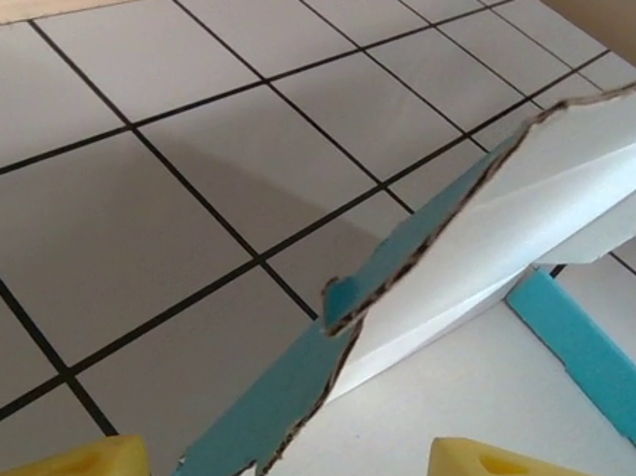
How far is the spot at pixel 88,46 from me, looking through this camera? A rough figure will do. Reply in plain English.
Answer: The spot at pixel 88,46 has a depth from the camera of 13 in.
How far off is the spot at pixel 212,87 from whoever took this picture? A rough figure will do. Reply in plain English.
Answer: From where the picture was taken, the spot at pixel 212,87 is about 13 in away.
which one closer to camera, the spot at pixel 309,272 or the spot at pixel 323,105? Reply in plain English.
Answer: From the camera's viewpoint, the closer of the spot at pixel 309,272 and the spot at pixel 323,105 is the spot at pixel 309,272.
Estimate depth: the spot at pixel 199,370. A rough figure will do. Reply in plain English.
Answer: The distance from the camera to the spot at pixel 199,370 is 9 in.
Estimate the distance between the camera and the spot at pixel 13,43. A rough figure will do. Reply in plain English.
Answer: The distance between the lens and the spot at pixel 13,43 is 12 in.
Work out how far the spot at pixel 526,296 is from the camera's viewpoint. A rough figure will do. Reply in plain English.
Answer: Along the camera's viewing axis, the spot at pixel 526,296 is 12 in out.
